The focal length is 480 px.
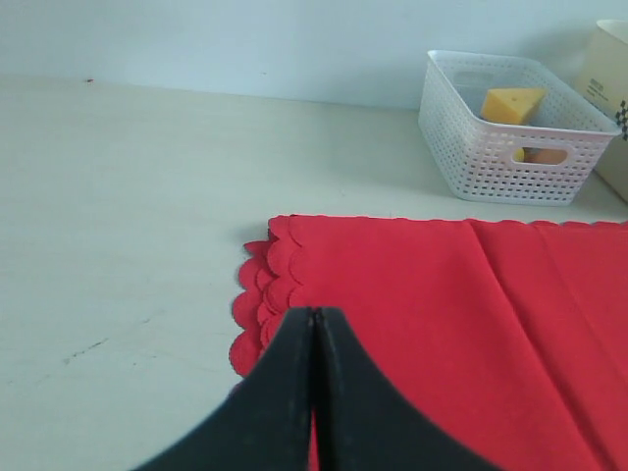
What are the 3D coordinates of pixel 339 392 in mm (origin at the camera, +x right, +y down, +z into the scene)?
(4, 29, 79)

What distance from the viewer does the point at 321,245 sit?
0.402m

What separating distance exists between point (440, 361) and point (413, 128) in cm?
37.6

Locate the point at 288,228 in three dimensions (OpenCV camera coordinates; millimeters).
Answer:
(-20, 12, 414)

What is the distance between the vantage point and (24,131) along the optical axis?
1.703 feet

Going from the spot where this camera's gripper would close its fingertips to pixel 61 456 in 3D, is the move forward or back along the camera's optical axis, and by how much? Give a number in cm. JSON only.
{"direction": "forward", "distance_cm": 13.5}

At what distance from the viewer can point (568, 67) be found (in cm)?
64.7

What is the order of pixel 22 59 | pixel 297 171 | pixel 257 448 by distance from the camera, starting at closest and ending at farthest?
pixel 257 448 < pixel 297 171 < pixel 22 59

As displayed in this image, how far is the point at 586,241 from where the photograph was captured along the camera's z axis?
44.8cm

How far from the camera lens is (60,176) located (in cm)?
46.1

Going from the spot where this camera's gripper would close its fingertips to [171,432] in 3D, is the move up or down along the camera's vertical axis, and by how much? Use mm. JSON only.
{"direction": "down", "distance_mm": 90}

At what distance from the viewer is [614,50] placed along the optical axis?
0.537 meters

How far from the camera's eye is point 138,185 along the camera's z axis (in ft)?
1.510

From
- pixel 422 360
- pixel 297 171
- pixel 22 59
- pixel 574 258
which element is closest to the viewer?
pixel 422 360

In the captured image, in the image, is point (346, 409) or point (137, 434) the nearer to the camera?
point (346, 409)

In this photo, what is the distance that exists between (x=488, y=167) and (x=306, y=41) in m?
0.289

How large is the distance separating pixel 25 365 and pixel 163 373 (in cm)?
8.3

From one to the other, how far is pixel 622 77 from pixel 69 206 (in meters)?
0.573

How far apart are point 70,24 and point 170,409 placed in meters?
0.518

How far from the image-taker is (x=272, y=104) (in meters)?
0.647

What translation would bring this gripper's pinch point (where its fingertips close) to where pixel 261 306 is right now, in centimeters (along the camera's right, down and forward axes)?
(-3.8, 3.5, 22.6)

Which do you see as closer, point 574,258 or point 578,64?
point 574,258

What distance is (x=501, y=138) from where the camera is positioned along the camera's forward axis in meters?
0.450

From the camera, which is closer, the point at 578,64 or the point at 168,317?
the point at 168,317

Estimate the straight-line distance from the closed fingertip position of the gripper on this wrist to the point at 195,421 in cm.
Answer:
19.3

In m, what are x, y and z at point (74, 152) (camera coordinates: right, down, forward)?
(-0.243, -0.062, 0.497)

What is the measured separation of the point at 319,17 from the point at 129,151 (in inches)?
11.18
